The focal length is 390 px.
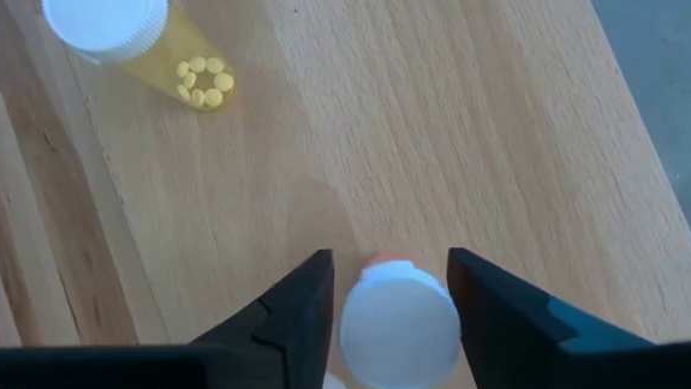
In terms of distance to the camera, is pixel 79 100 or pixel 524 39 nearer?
pixel 524 39

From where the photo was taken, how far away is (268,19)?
0.509 feet

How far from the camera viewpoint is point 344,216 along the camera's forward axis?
149 mm

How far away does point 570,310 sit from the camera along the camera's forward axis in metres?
0.067

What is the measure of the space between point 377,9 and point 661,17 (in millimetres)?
725

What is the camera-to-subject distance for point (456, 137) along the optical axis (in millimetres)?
148

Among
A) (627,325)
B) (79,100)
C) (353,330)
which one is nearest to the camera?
(353,330)

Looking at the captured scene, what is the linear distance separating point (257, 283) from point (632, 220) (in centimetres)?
14.3

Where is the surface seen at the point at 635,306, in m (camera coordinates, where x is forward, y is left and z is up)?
(0.139, -0.108, -0.042)

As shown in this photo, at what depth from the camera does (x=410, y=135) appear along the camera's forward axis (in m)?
0.149

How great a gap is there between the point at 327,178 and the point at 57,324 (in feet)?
0.939

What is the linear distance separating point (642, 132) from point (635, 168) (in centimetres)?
1.4

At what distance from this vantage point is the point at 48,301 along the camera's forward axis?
306mm

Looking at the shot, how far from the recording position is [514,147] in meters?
0.146

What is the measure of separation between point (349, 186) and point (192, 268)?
67 mm

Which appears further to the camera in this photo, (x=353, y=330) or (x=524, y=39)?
(x=524, y=39)

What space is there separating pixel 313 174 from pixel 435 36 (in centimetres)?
7.2

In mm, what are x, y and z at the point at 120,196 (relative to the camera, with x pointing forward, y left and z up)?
(152, 87, -1)

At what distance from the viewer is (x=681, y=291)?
0.138 m

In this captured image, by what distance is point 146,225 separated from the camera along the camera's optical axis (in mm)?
151

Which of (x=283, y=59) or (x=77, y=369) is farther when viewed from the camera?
(x=283, y=59)

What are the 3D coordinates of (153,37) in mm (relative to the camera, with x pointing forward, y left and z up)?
(95, 46, 38)

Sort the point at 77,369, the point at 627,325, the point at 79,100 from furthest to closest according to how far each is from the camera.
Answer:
the point at 79,100
the point at 627,325
the point at 77,369
